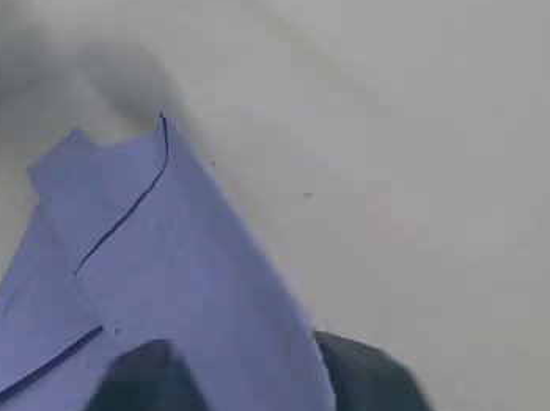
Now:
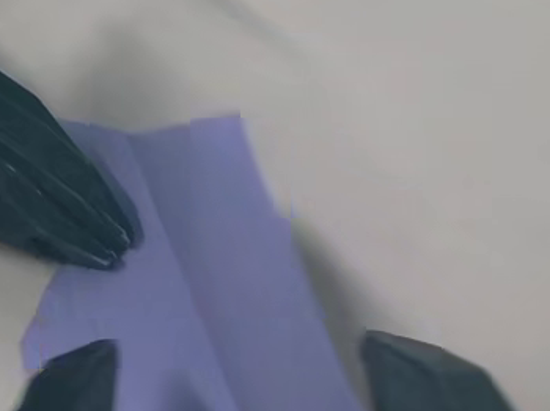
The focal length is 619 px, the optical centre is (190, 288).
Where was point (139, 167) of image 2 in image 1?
moved
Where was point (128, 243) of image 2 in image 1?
moved
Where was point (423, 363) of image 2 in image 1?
on the gripper
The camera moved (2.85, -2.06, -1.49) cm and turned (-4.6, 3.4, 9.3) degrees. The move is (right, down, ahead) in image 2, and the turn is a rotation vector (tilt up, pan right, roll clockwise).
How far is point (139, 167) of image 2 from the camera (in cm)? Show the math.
Match in image 1: it moved, so can't triangulate
Estimated depth: about 13.9 cm
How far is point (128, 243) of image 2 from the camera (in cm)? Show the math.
Match in image 1: it moved, so can't triangulate
Estimated depth: about 13.4 cm
